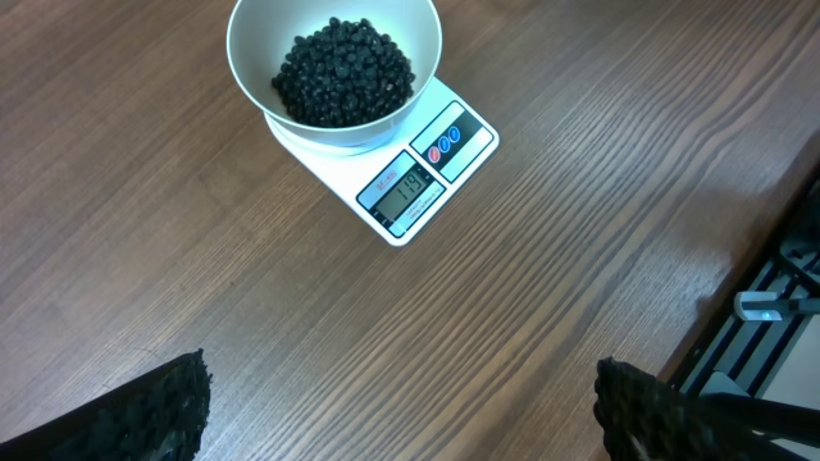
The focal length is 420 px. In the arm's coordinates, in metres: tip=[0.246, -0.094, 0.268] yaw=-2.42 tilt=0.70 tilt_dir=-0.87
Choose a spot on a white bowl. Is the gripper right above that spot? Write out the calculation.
White bowl: pixel (269, 21)
Spot straight below the gripper: (403, 345)
Gap right in the picture ≈ -0.118 m
Gap up in the picture ≈ 0.267 m
Picture right, in the arm's axes = (cos(yaw), sin(yaw)) = (cos(-2.42), sin(-2.42)) = (-0.751, -0.661)
Picture up, in the arm's axes = (-sin(yaw), cos(yaw)) = (0.661, -0.751)
Move = gap right * picture right + gap up * picture up = -0.118 * (-0.751, -0.661) + 0.267 * (0.661, -0.751) = (0.265, -0.123) m
New position = tip + move = (0.246, -0.094) + (0.265, -0.123) = (0.511, -0.217) m
Distance to move = sqrt(0.265^2 + (-0.123)^2) = 0.292 m
Lined up (within 0.02 m)? 0.292 >= 0.02, so no
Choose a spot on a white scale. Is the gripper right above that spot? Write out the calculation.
White scale: pixel (397, 178)
Spot straight below the gripper: (403, 345)
Gap right in the picture ≈ -0.007 m
Gap up in the picture ≈ 0.148 m
Picture right, in the arm's axes = (cos(yaw), sin(yaw)) = (cos(-2.42), sin(-2.42)) = (-0.751, -0.661)
Picture up, in the arm's axes = (-sin(yaw), cos(yaw)) = (0.661, -0.751)
Move = gap right * picture right + gap up * picture up = -0.007 * (-0.751, -0.661) + 0.148 * (0.661, -0.751) = (0.103, -0.107) m
New position = tip + move = (0.246, -0.094) + (0.103, -0.107) = (0.349, -0.201) m
Distance to move = sqrt(0.103^2 + (-0.107)^2) = 0.149 m
Lined up (within 0.02 m)? 0.149 >= 0.02, so no
